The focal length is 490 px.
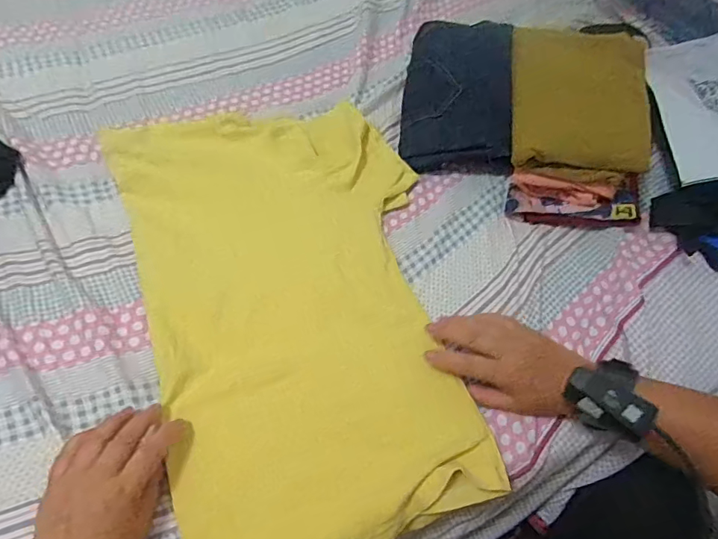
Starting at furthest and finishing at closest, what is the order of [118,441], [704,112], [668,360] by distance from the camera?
[704,112]
[668,360]
[118,441]

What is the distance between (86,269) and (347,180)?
29.3 cm

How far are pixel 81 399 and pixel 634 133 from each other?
0.624 meters

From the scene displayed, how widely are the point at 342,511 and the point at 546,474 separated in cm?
20.4

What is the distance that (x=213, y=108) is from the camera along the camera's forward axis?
718 mm

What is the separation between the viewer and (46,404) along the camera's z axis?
0.466 meters

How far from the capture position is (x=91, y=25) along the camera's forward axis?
2.750 ft

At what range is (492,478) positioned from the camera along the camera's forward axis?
40.0 cm

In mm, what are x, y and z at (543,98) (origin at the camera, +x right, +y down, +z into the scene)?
(234, -210, 617)

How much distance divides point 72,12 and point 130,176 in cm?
41.7

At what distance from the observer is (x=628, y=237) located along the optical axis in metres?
0.540

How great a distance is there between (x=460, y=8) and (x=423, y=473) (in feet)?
2.403

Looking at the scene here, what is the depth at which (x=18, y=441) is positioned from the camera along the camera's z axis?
452 millimetres

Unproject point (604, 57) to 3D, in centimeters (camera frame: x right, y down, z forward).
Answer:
(28.4, -23.9, 56.1)

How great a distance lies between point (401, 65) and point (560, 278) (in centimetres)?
40.4

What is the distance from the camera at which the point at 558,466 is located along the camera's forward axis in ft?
1.455

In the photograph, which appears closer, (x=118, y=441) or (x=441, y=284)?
(x=118, y=441)

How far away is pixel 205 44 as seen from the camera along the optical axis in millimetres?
804

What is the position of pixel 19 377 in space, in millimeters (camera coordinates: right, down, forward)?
(-304, 102, 484)

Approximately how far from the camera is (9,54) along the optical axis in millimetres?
784

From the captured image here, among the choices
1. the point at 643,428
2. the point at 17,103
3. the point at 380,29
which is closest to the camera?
the point at 643,428

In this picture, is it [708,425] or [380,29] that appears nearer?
[708,425]

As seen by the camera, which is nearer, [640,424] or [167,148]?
[640,424]
